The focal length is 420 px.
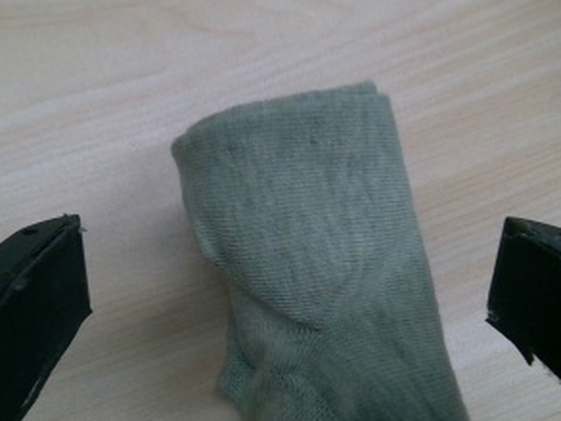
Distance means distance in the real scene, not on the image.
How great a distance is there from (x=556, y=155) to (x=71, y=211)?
0.170 meters

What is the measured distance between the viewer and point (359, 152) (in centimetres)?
9.5

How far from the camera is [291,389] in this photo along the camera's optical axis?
9.0 cm

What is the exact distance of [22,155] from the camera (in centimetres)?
12.6

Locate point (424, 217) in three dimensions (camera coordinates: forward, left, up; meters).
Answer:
(0.144, -0.048, -0.002)

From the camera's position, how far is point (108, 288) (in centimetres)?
12.2

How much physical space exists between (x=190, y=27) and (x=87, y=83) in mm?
41

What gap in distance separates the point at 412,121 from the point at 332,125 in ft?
0.232

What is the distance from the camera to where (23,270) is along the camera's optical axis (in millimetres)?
64

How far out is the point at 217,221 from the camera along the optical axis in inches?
3.58

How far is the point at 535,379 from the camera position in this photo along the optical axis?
0.453 ft

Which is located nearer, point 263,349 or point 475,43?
point 263,349

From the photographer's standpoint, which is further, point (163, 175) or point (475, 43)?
point (475, 43)

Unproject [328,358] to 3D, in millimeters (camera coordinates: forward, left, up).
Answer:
(90, -10, -32)

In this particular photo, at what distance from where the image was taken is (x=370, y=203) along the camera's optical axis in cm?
9.4

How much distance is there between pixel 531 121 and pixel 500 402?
0.100m

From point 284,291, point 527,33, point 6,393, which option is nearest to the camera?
point 6,393

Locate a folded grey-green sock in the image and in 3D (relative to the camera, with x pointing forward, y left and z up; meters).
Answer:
[324, 266], at (0.089, -0.009, -0.012)
